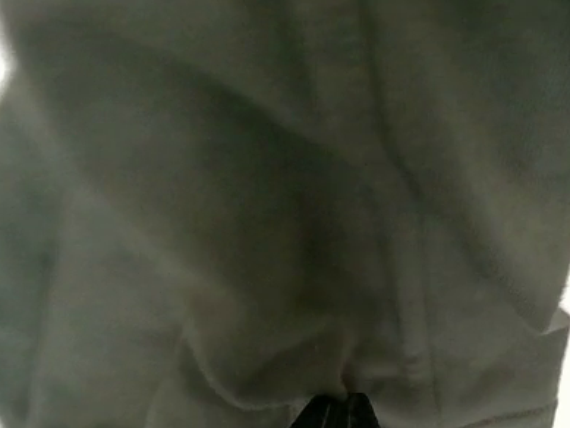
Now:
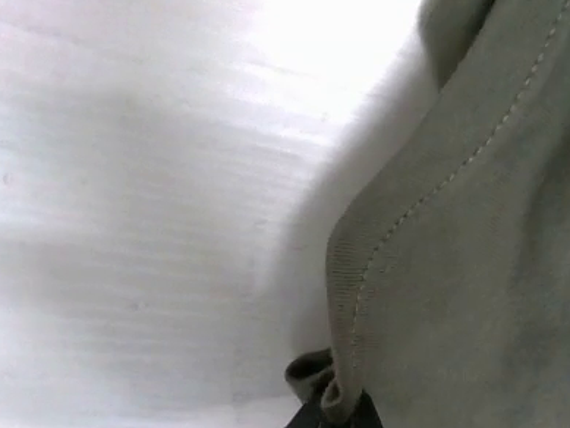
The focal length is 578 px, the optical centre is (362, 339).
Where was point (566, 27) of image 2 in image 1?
out of view
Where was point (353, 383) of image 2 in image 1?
moved
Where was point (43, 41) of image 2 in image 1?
out of view
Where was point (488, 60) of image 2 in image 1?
out of view
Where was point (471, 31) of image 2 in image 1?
out of view
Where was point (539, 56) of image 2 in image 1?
out of view
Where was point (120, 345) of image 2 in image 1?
out of view
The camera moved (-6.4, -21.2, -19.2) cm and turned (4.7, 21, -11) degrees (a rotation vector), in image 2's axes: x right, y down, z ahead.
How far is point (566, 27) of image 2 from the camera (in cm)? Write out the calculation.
Same point in image 1: out of view, so can't triangulate
Depth ≈ 10.4 cm
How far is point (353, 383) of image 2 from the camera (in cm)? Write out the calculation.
Same point in image 1: it moved, so can't triangulate
Depth ≈ 13.8 cm
